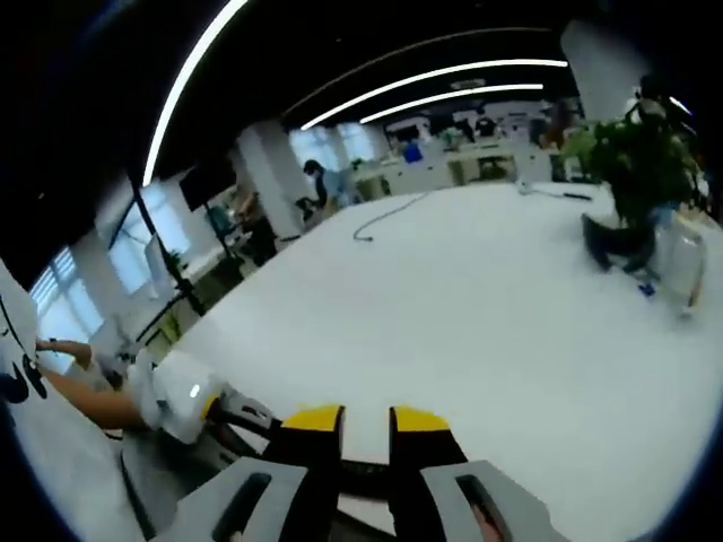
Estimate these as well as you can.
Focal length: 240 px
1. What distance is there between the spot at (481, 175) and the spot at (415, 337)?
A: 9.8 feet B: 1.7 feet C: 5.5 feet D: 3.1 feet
A
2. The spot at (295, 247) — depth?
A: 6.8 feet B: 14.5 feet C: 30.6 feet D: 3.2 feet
D
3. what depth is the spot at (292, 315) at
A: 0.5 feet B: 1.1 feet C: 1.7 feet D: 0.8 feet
C
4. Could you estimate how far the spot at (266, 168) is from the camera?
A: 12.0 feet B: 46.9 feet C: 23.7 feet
A
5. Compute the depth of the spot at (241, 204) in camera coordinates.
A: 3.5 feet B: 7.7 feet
B
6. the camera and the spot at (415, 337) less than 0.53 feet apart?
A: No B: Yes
A
